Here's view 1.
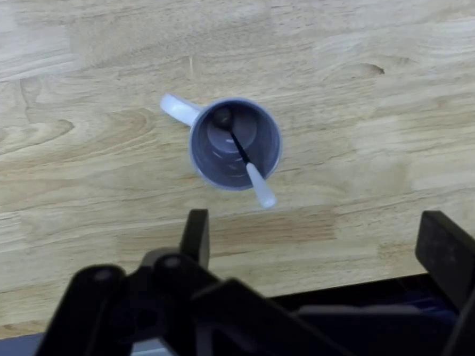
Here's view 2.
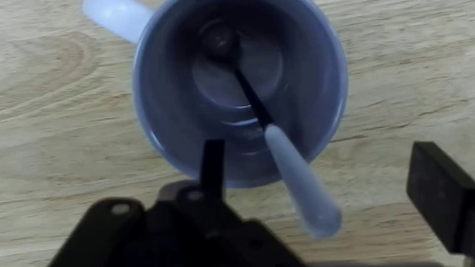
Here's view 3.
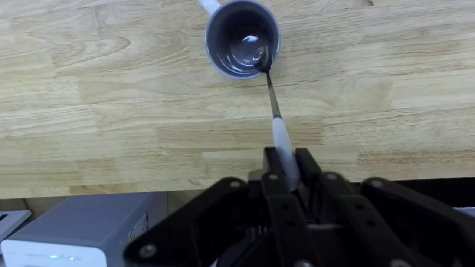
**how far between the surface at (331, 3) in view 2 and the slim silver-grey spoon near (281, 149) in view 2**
155 mm

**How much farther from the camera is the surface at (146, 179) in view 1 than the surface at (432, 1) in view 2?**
187 mm

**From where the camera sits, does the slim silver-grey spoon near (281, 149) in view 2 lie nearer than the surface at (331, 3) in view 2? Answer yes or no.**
Yes

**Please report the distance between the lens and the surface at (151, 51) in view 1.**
445 mm

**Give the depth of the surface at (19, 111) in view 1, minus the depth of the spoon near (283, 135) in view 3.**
281 mm

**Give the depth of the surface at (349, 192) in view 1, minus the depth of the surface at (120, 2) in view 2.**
307 mm

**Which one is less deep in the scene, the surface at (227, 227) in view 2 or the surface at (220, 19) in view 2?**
The surface at (227, 227) in view 2

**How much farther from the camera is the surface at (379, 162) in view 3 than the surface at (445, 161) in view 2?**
307 mm

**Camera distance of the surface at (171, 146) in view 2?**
188 mm

